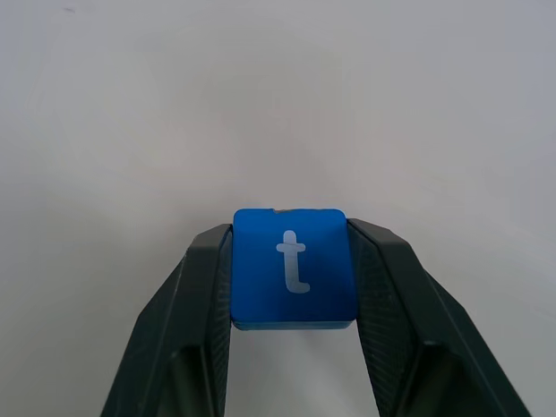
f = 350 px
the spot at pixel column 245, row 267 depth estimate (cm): 9
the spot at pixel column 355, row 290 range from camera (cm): 9
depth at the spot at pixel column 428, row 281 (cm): 7
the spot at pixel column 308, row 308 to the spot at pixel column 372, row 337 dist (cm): 2
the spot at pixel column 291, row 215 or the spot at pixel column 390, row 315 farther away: spot at pixel column 291, row 215
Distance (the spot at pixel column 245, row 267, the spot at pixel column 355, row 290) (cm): 3
